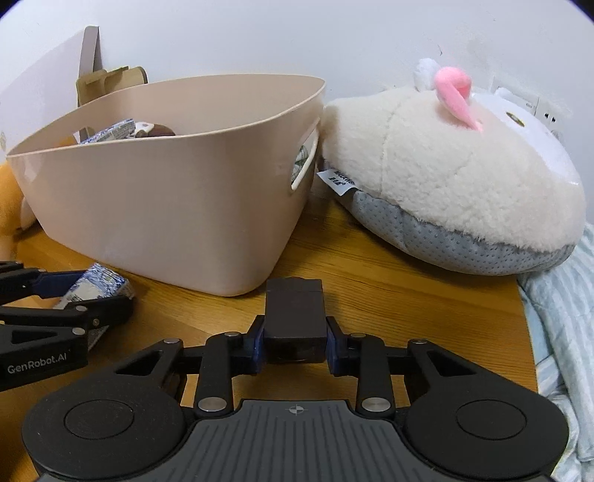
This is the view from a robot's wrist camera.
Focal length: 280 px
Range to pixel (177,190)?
4.4 inches.
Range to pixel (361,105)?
7.5 inches.
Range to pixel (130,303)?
6.4 inches.
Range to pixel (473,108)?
5.1 inches.
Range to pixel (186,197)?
4.5 inches.
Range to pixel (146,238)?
5.7 inches.
